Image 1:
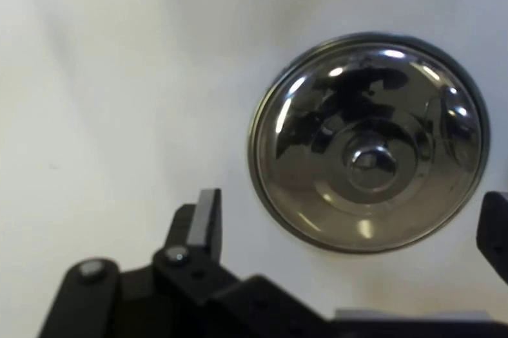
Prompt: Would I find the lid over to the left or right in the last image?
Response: Right.

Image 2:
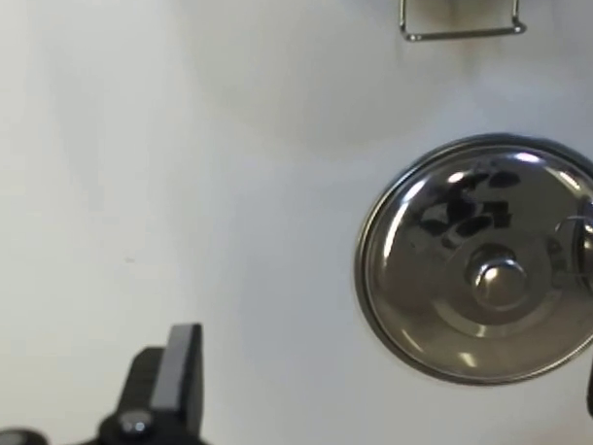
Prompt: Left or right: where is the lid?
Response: Right.

